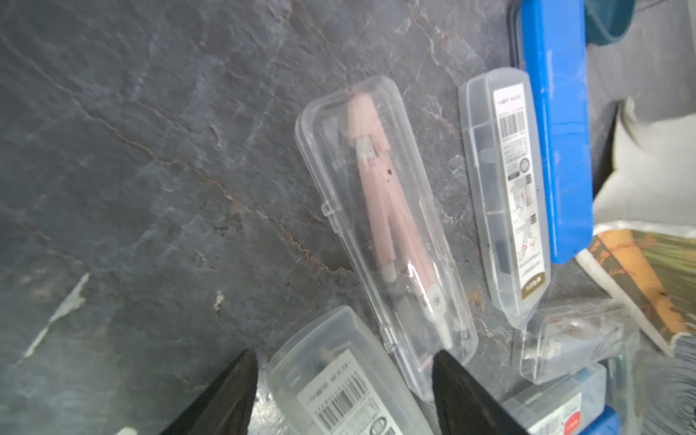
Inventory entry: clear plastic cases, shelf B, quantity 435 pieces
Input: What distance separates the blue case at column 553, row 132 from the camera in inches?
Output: 5.8 in
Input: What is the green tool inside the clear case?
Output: The tool in the clear case is pink, not green.
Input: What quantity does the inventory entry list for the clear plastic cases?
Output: 435 pieces
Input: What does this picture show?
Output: Several translucent plastic cases, one holding a pink compass-like tool, lie on a dark grey marbled surface beside a blue case and other items, with dark gripper fingertips at the bottom edge.
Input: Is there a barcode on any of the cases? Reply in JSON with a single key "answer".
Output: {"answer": "yes"}
